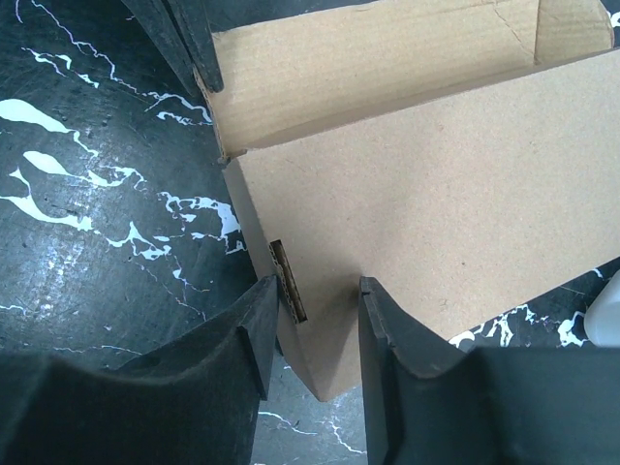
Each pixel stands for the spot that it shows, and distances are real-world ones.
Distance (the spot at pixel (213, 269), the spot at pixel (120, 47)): 10 cm
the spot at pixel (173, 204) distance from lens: 18 cm
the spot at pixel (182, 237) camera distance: 18 cm
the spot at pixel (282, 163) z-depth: 14 cm
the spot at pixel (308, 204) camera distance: 14 cm
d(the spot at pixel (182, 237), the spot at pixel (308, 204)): 7 cm
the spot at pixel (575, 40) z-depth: 21 cm
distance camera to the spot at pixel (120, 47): 18 cm
